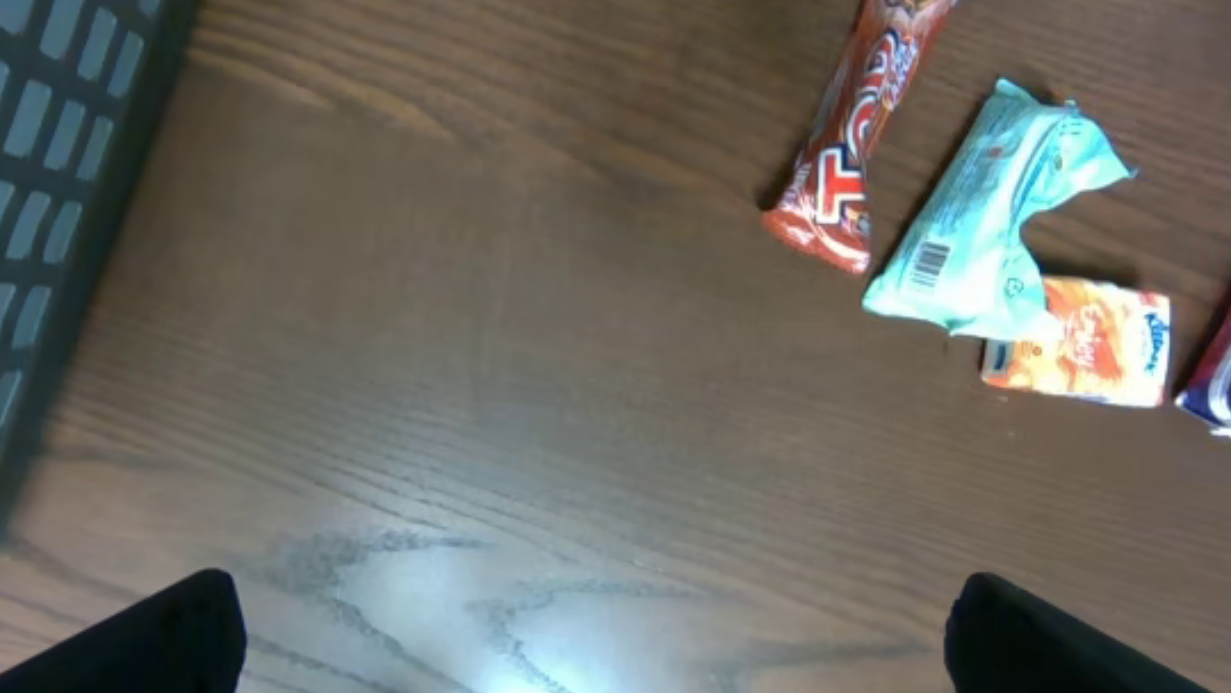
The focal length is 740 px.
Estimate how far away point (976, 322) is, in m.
0.339
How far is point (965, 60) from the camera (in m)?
0.363
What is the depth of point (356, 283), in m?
0.356
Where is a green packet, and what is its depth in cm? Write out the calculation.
Pixel: (960, 281)
Edges: (951, 329), (1084, 116)
Span in pixels = sqrt((1084 - 951)^2 + (329 - 116)^2) = 251 px
Real span ≈ 10.4 cm
Distance from the camera = focal length * real span / span in pixels = 740 * 10.4 / 251 = 30.7 cm
